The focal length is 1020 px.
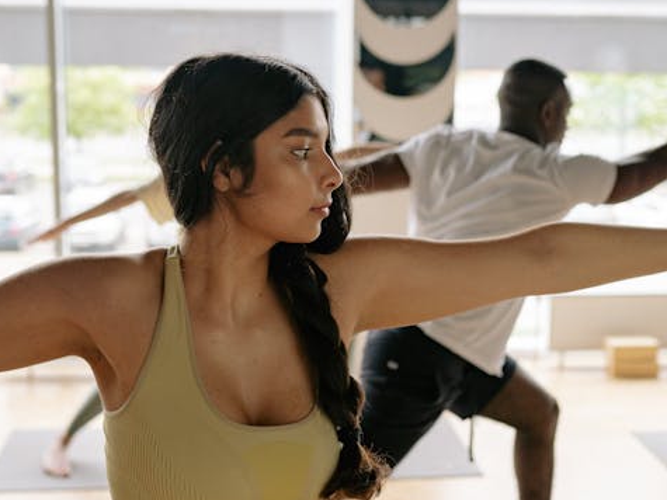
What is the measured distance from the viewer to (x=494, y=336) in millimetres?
2336

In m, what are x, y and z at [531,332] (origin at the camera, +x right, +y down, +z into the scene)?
(1.00, 0.41, 5.17)

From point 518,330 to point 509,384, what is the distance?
110 inches

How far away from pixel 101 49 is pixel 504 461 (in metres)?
2.59

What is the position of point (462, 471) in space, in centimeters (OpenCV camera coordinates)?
(44, 76, 351)

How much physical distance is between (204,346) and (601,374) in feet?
12.6

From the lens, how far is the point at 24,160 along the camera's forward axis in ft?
15.7

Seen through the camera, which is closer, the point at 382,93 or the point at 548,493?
the point at 548,493

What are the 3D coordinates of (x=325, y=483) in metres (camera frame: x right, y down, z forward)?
(-0.01, 0.28, 1.21)

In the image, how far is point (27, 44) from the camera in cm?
463

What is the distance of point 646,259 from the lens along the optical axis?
1.27 m

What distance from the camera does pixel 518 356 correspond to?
16.3 ft

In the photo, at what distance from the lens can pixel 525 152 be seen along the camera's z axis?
7.80ft

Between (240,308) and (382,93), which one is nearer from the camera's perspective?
(240,308)

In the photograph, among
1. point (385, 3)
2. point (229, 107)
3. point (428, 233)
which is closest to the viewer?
point (229, 107)

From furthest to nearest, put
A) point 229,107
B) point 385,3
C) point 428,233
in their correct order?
point 385,3 → point 428,233 → point 229,107

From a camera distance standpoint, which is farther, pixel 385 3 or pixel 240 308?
pixel 385 3

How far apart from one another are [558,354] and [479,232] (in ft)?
9.14

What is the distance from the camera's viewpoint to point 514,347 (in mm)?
5009

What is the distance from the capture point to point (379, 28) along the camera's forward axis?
4535mm

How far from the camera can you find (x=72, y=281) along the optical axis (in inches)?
43.7

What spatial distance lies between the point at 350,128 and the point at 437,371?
8.23ft

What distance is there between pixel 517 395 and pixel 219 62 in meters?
1.53
